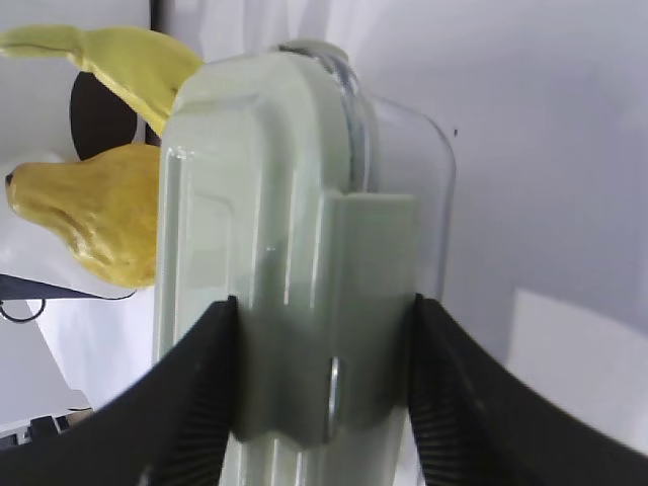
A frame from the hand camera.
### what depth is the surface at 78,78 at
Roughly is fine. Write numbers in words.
Twenty-six centimetres

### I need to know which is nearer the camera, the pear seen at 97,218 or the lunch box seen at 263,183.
The lunch box

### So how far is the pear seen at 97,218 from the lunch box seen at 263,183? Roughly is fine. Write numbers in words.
Sixteen centimetres

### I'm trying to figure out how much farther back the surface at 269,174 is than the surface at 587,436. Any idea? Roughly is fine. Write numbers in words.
Four centimetres

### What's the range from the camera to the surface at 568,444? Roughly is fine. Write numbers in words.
Six centimetres

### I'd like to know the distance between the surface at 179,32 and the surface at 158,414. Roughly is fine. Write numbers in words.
Twenty-eight centimetres

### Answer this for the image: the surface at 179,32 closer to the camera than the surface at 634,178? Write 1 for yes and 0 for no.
0

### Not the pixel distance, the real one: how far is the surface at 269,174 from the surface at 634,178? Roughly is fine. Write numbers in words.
Eight centimetres

